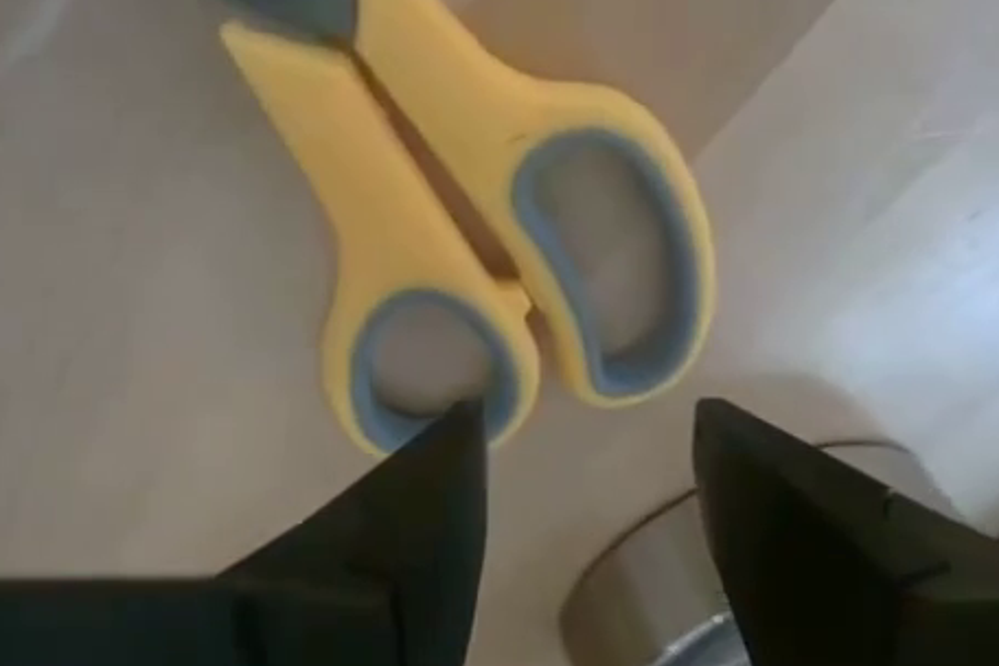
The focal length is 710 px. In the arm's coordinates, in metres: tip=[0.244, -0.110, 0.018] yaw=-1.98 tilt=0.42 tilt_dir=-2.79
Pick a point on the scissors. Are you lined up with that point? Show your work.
Scissors: pixel (349, 18)
Where the gripper would land: (537, 355)
Error right in the image: about -0.025 m
Error up in the image: about 0.057 m
Image right, in the arm's axes = (cos(yaw), sin(yaw)) = (cos(-1.98), sin(-1.98)) = (-0.398, -0.917)
Image up, in the arm's axes = (-sin(yaw), cos(yaw)) = (0.917, -0.398)
Move = error right * image right + error up * image up = -0.025 * (-0.398, -0.917) + 0.057 * (0.917, -0.398) = (0.062, 0.000) m
Goal = tip + move = (0.244, -0.110) + (0.062, 0.000) = (0.306, -0.110) m
Distance to move = sqrt(0.062^2 + 0.000^2) = 0.062 m
Lined up (within 0.02 m)? 0.062 >= 0.02, so no
